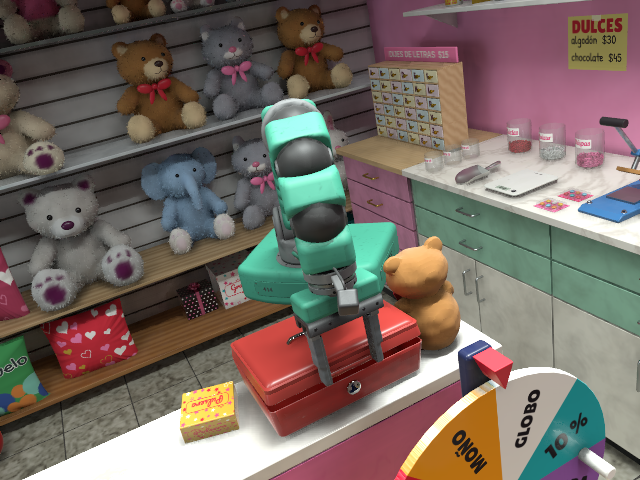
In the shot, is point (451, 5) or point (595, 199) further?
point (451, 5)

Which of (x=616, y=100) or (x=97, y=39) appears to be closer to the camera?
(x=616, y=100)

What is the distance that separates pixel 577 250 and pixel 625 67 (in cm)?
77.2

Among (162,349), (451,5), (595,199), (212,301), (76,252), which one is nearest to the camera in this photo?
(595,199)

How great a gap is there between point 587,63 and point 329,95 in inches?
52.50

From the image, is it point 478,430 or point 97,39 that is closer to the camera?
point 478,430

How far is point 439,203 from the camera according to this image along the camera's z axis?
2420mm

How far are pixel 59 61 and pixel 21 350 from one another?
1.415m

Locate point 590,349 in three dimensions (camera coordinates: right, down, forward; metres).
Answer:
(0.907, 0.367, 1.905)

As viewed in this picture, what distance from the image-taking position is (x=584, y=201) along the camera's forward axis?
6.180ft

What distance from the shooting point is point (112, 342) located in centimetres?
291.8

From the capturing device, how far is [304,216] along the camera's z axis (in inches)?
26.72

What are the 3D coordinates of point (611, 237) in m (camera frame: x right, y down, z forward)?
(0.838, -0.007, 1.633)

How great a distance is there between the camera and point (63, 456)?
2.552 metres

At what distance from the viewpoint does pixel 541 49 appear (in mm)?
2382

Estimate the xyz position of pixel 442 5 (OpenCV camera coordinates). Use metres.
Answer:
(0.579, -1.108, 2.684)

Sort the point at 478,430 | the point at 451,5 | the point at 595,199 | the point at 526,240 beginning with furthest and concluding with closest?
the point at 451,5, the point at 526,240, the point at 595,199, the point at 478,430

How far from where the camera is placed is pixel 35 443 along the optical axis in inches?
105.26

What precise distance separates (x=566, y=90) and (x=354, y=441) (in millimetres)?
2027

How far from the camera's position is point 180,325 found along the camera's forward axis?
3217 mm

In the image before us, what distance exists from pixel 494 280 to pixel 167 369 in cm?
177.7

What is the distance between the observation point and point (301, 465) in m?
0.771

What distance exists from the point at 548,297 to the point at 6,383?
7.970 feet
